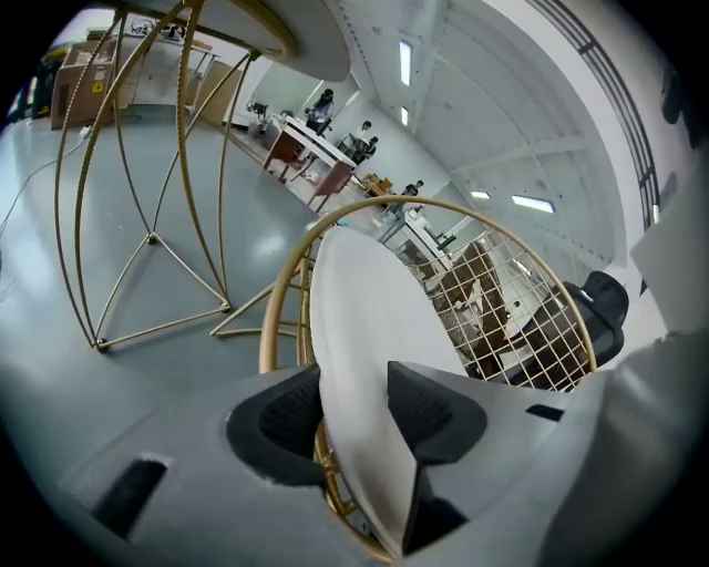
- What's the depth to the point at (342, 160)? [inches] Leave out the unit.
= 41.8
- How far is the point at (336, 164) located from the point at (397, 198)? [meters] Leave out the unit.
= 1.058
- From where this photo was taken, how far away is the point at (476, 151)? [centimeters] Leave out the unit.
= 264.6
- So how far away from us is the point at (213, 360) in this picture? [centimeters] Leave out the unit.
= 39.0
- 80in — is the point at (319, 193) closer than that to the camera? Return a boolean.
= true
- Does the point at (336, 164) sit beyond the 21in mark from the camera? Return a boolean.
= true
